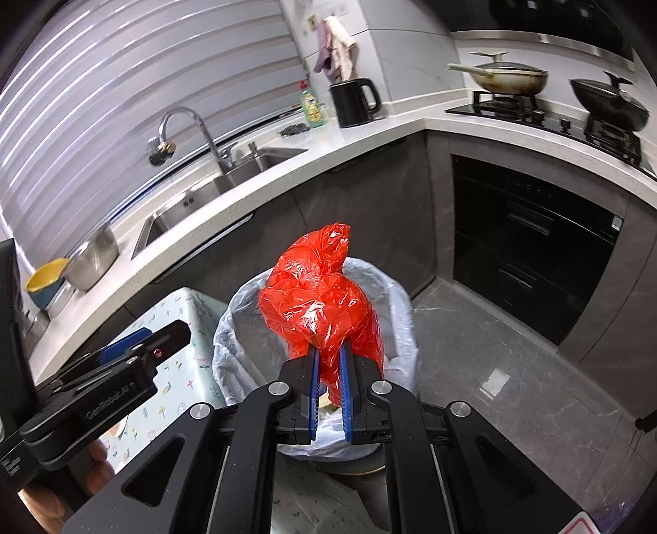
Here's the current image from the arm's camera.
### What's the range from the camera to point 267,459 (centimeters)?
5.0 centimeters

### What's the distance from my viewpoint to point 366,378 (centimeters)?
8.8 centimeters

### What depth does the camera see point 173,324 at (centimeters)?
14.2 centimeters

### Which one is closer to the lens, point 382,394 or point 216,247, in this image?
Point 382,394

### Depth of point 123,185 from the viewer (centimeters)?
75.8 centimeters

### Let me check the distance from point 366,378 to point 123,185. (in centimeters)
118.6 centimeters

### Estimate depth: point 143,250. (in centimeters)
52.3 centimeters

